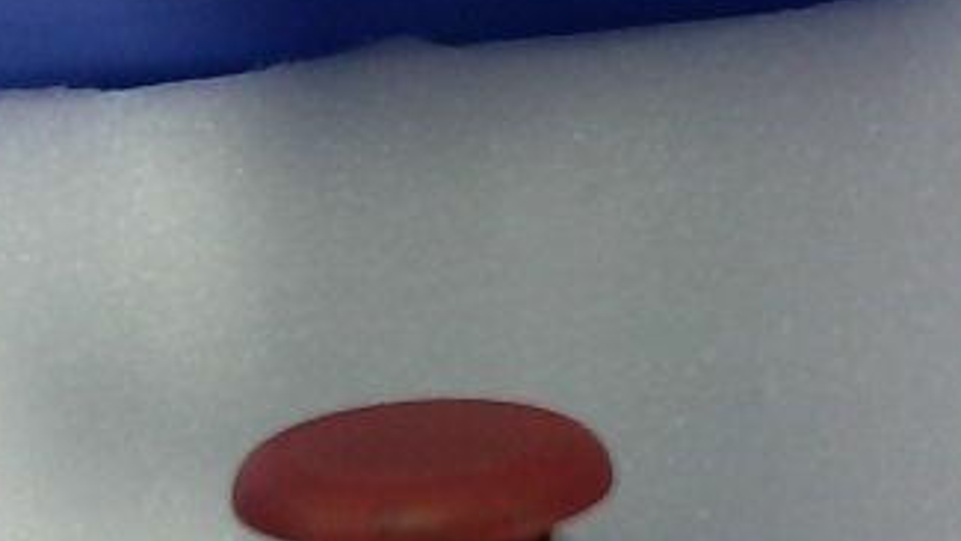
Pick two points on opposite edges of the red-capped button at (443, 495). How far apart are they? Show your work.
Physical span ~ 3.9 cm
Edges: (241, 515), (609, 479)
Span in pixels = sqrt((609 - 241)**2 + (515 - 479)**2) = 370 px
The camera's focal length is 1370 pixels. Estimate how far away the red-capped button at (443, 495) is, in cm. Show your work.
Depth = focal length * physical span / span in pixels = 1370 * 3.9 / 370 = 14.4 cm
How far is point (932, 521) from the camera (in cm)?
20.0
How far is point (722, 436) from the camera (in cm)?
19.9
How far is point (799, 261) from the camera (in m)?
0.196
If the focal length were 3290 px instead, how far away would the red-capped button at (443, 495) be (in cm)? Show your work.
Depth = focal length * physical span / span in pixels = 3290 * 3.9 / 370 = 34.7 cm
